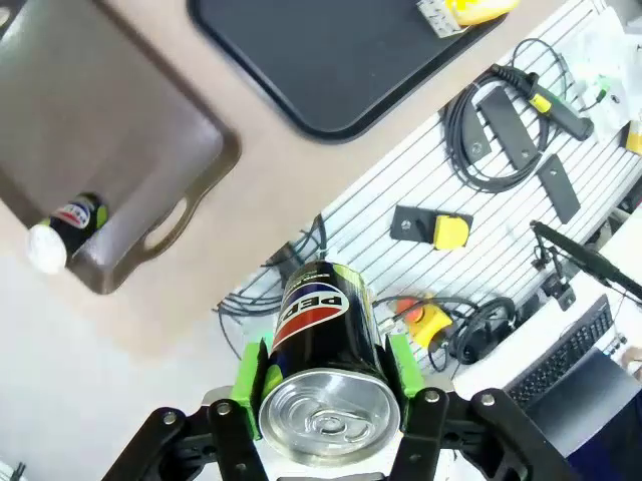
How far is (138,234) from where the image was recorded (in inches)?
16.11

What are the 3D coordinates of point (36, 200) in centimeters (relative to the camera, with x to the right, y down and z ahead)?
(-37.2, -5.8, 37.0)

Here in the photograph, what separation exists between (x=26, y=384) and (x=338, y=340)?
89.1cm

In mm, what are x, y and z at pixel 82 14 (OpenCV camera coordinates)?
(-275, -266, 291)

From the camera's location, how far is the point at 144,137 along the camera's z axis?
36.5 centimetres

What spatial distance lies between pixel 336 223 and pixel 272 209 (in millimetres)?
196

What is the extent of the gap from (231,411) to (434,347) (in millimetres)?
596

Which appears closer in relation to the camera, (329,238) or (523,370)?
(329,238)

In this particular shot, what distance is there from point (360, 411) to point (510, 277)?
72.1 centimetres

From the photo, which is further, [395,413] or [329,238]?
[329,238]

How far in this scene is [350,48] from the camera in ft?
1.176

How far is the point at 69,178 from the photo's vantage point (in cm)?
36.7

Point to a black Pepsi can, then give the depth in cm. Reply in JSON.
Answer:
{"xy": [323, 346], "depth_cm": 11.8}

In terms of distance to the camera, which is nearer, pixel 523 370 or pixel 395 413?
pixel 395 413

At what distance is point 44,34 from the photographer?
28.9 centimetres

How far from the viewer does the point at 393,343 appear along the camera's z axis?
0.433ft

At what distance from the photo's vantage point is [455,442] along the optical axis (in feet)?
0.304

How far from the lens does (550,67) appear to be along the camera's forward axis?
535 millimetres
